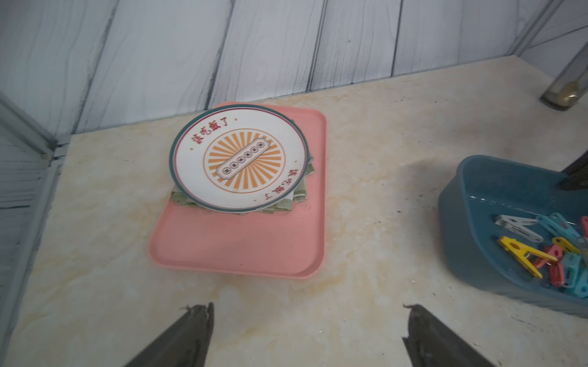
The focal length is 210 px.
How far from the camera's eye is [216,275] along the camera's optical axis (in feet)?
0.806

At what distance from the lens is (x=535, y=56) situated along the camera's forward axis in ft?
1.869

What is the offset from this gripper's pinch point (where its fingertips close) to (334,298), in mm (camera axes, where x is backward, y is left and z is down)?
(-144, -40, 64)

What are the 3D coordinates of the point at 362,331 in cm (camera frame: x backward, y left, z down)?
(-22.3, -6.7, 14.1)

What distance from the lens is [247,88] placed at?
42.3cm

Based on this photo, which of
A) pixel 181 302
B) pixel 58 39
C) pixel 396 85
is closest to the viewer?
pixel 181 302

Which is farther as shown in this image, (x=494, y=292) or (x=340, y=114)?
(x=340, y=114)

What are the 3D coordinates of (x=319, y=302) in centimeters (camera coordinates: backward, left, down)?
(-23.6, -2.1, 11.8)

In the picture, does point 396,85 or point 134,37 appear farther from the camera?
point 396,85

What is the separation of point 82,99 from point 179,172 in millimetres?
234

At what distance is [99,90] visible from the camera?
1.108ft

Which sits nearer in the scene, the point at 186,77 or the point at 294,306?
the point at 294,306

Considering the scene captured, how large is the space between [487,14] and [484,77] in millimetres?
138

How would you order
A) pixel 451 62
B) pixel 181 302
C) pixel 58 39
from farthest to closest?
pixel 451 62 → pixel 58 39 → pixel 181 302

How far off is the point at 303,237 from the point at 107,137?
1.237ft

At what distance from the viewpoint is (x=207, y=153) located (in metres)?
0.315

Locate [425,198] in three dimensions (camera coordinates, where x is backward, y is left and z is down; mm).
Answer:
(-319, -194, 7)

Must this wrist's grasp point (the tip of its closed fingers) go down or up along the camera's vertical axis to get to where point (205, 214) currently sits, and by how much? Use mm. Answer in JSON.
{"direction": "up", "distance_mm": 23}

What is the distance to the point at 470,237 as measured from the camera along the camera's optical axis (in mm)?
217

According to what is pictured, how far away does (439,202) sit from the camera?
29.7 centimetres

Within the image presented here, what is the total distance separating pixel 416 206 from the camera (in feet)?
1.019

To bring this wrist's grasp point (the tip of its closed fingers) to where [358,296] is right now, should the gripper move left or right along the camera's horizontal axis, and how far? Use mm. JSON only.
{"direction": "right", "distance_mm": 68}

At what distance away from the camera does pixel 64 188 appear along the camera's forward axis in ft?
0.984

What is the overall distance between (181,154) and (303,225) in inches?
7.90

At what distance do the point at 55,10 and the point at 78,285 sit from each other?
0.328m

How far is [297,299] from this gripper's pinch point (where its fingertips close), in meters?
0.155

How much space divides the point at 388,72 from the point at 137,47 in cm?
52.1
